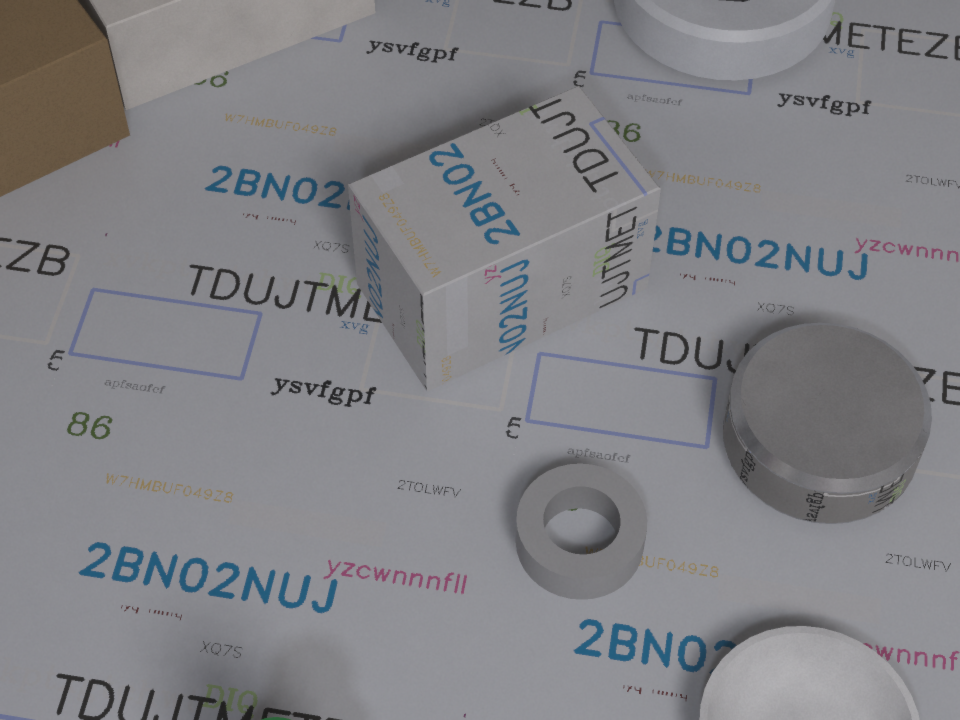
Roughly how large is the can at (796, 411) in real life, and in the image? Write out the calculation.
Real size ≈ 8.4 cm
Edge pixels: (731, 385), (919, 460)
Size in the image = √((919 - 731)² + (460 - 385)²) = 202 px
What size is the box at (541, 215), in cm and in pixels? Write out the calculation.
Real size ≈ 14.0 cm
Edge pixels: (366, 298), (643, 168)
Size in the image = √((643 - 366)² + (298 - 168)²) = 306 px
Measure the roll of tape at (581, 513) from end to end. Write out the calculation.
Real size ≈ 5.7 cm
Edge pixels: (581, 464), (581, 599)
Size in the image = 599 - 464 = 135 px
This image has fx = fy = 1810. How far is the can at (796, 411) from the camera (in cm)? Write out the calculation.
Depth = focal length · real size / size in the image = 1810 · 8.4 / 202 = 75.3 cm
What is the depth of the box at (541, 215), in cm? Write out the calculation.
Depth = focal length · real size / size in the image = 1810 · 14.0 / 306 = 82.8 cm
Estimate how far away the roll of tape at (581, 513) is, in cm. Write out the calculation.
Depth = focal length · real size / size in the image = 1810 · 5.7 / 135 = 76.4 cm
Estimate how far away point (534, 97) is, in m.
0.904
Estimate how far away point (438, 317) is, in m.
0.765
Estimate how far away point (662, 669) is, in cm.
73.4
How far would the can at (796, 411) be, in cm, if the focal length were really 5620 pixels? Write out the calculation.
Depth = focal length · real size / size in the image = 5620 · 8.4 / 202 = 233.7 cm
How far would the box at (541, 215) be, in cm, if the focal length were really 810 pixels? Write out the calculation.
Depth = focal length · real size / size in the image = 810 · 14.0 / 306 = 37.1 cm
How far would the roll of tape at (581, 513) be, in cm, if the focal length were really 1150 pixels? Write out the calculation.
Depth = focal length · real size / size in the image = 1150 · 5.7 / 135 = 48.6 cm
